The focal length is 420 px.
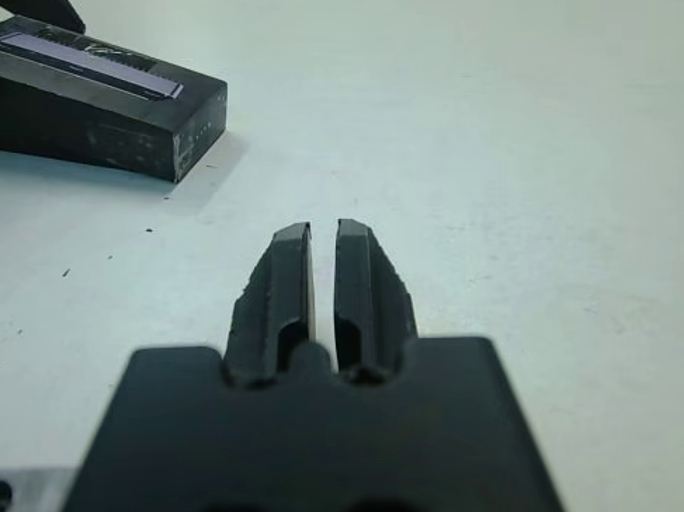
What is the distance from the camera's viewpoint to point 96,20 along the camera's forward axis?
0.342 meters

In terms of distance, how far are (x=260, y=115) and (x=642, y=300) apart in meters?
0.195

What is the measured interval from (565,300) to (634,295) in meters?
0.026

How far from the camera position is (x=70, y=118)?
172 mm

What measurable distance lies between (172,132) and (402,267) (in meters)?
0.108

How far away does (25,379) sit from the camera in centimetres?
11.1

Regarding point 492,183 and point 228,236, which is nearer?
point 228,236

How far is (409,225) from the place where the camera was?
17.0 cm

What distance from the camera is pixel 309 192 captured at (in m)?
0.182

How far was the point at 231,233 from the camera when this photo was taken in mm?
160

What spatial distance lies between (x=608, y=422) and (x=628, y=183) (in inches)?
5.20

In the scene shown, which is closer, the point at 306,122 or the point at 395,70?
the point at 306,122

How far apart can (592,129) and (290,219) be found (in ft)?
0.602

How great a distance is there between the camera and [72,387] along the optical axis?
111 mm

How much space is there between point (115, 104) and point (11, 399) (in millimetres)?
120

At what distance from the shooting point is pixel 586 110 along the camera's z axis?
25.6cm

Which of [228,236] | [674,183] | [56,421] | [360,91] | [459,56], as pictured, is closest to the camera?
[56,421]

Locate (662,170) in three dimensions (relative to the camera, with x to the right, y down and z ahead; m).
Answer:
(0.158, -0.042, 0.211)

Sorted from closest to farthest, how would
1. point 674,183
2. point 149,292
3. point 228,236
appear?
point 149,292 < point 228,236 < point 674,183

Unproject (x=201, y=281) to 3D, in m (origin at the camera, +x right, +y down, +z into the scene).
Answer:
(-0.048, 0.009, 0.142)

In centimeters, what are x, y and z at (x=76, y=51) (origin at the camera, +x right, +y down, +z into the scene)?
(-12.2, -9.4, 18.3)

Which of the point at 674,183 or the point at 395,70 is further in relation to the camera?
the point at 395,70

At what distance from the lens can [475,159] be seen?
20.9 centimetres
